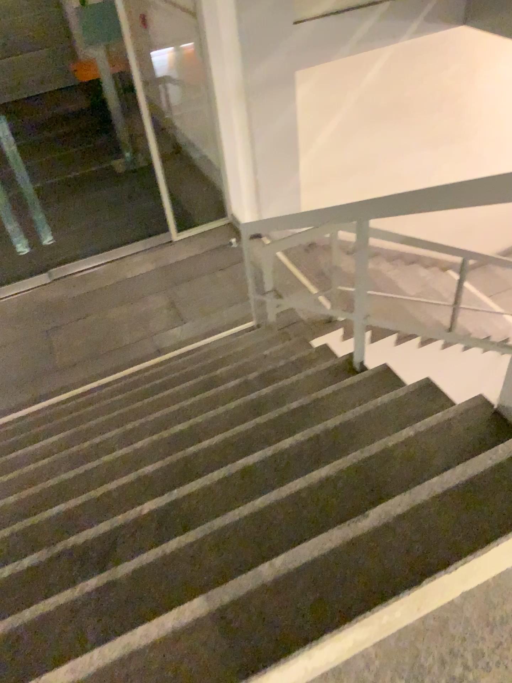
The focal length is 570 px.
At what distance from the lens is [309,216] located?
248cm

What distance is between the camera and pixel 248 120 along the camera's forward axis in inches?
195

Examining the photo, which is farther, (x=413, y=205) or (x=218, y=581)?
(x=413, y=205)

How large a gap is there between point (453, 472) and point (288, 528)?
528 millimetres

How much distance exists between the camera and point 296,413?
2533mm

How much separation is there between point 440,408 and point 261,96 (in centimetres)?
358

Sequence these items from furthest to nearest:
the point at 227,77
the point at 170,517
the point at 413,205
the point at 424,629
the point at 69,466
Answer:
the point at 227,77 > the point at 69,466 > the point at 170,517 > the point at 413,205 > the point at 424,629

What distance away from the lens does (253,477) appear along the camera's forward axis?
209 cm

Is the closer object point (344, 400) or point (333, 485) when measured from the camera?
point (333, 485)

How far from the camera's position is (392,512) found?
1589 millimetres

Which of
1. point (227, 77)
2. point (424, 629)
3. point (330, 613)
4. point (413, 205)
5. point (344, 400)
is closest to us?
point (424, 629)

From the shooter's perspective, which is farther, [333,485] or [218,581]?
[333,485]

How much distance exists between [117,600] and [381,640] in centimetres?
82

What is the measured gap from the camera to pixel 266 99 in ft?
16.0

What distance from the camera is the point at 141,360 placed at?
4375 millimetres

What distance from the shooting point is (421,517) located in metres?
1.57

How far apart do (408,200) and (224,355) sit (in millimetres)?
2185

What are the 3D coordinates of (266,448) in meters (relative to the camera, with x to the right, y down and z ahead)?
(0.05, 0.46, 2.28)

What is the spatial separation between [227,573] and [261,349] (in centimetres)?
220

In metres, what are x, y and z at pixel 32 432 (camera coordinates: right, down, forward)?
(-1.37, 0.60, 3.49)

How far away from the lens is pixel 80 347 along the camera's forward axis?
4.70 m

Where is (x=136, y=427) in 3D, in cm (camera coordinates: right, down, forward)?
(-63, 49, 300)

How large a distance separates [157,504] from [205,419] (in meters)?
0.75
